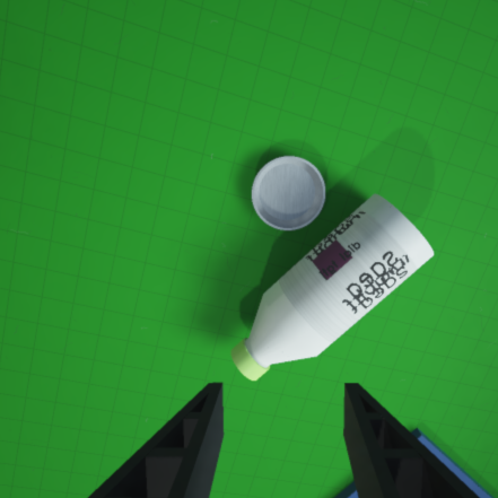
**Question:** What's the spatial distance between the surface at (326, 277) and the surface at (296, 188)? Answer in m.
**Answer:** 0.08 m

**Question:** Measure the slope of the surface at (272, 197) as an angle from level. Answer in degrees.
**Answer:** 0 deg

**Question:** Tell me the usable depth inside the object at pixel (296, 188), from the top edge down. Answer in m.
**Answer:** 0.01 m

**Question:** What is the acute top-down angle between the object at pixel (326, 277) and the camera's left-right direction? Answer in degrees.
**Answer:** 44 deg

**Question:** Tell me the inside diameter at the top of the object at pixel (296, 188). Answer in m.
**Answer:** 0.05 m

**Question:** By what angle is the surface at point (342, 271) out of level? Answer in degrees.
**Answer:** 31 deg

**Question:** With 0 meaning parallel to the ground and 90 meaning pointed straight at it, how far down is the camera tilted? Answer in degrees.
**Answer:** 73 deg

